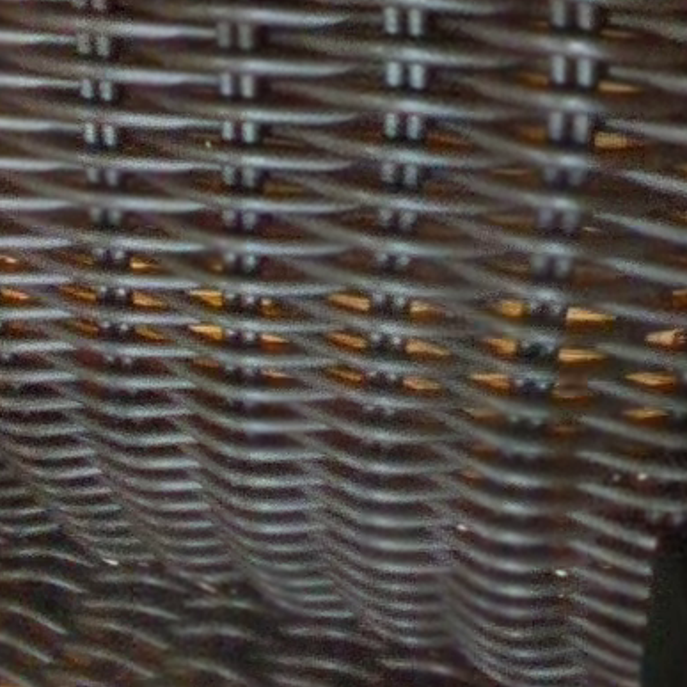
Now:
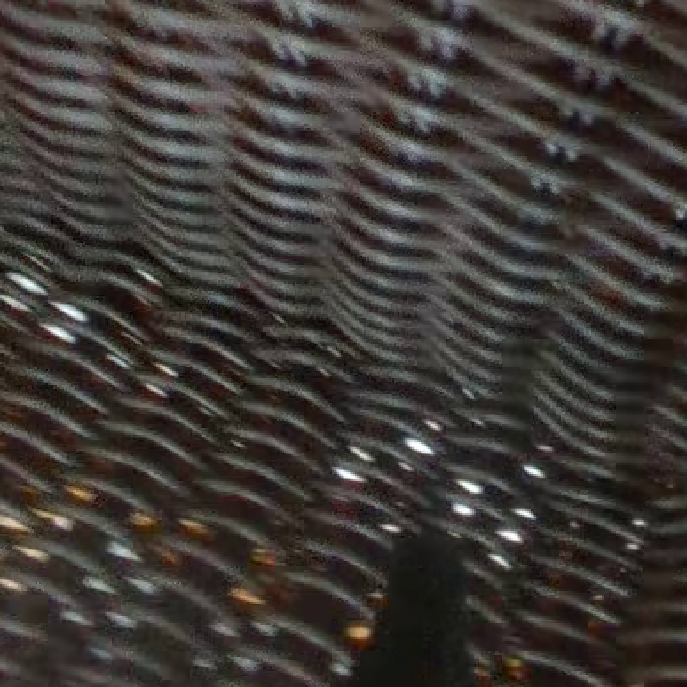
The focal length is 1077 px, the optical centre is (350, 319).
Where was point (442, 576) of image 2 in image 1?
on the gripper
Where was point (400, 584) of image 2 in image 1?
on the gripper
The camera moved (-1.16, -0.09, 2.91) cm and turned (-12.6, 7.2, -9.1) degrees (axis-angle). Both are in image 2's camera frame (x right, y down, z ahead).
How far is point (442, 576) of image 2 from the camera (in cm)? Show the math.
Match in image 1: it moves with the camera, so can't triangulate
Depth ≈ 11.3 cm
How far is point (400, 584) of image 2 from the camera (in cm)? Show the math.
Match in image 1: it moves with the camera, so can't triangulate
Depth ≈ 10.7 cm
